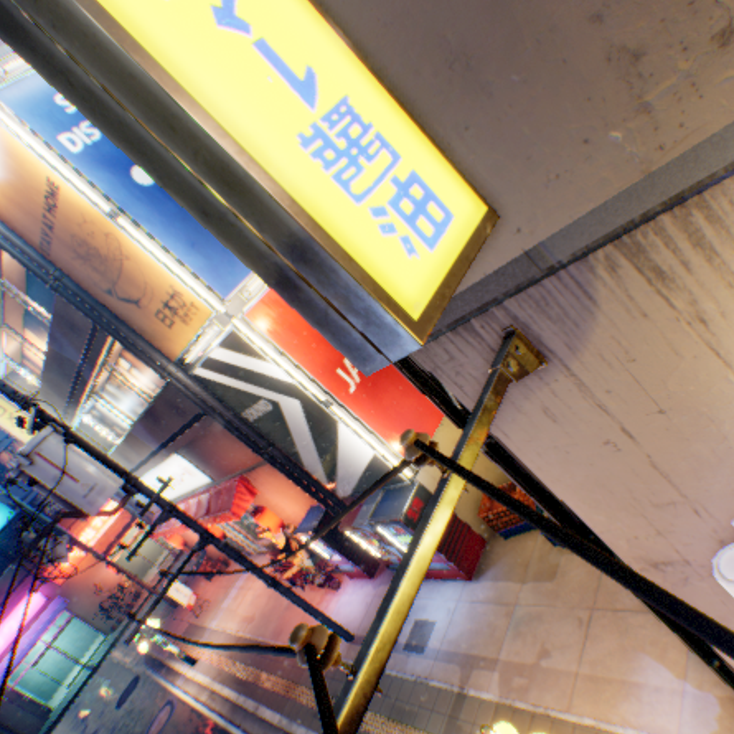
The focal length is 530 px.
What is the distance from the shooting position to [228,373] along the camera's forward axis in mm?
10238

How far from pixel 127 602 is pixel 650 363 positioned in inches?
1418

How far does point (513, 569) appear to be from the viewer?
9462 millimetres

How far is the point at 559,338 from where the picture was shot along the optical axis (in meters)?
2.73

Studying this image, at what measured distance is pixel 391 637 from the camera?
73.7 inches

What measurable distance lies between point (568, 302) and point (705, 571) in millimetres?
2405

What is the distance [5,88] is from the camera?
8241 millimetres

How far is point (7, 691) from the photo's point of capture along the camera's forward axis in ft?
89.8

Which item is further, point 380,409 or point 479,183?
point 380,409

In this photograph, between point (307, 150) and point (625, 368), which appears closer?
point (307, 150)

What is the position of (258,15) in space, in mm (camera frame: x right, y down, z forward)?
(-384, -1245, 1979)

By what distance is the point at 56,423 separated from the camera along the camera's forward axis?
10.0 metres

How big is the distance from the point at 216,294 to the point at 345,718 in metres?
8.09

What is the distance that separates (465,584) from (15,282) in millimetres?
13573

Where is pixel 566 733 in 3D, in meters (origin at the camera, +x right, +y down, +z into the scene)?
(2.63, 4.83, 6.58)

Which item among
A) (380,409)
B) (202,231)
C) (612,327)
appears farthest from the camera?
(380,409)

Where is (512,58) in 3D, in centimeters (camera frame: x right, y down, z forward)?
(53, -111, 197)

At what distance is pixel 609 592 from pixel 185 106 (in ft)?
27.5

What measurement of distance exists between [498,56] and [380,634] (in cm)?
214

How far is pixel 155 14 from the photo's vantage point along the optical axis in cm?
174

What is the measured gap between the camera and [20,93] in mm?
8337

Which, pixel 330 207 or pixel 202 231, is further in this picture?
pixel 202 231

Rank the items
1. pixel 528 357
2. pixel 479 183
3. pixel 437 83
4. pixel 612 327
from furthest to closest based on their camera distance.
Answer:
pixel 528 357, pixel 612 327, pixel 479 183, pixel 437 83
